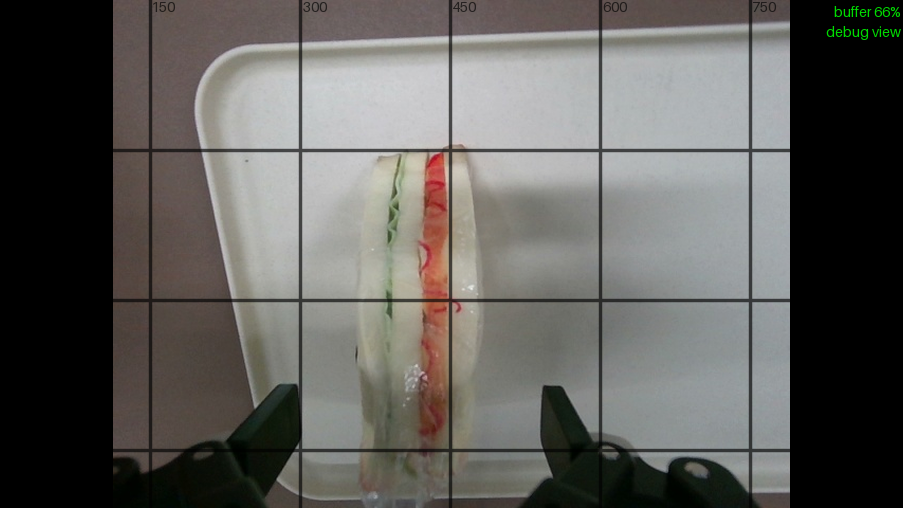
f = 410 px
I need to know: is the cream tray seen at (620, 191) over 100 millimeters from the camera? yes
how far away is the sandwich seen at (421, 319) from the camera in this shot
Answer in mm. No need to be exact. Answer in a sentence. That's 154 millimeters.
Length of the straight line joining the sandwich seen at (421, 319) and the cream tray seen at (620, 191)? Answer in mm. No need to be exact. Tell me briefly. About 132 millimeters apart.
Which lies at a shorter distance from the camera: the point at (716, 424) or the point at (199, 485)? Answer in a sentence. The point at (199, 485) is in front.
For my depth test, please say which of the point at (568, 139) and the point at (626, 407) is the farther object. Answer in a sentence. It would be the point at (626, 407).
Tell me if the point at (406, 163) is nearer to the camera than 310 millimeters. yes
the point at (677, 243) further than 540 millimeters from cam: no
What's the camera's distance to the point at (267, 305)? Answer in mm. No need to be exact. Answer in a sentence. The depth is 238 millimeters.
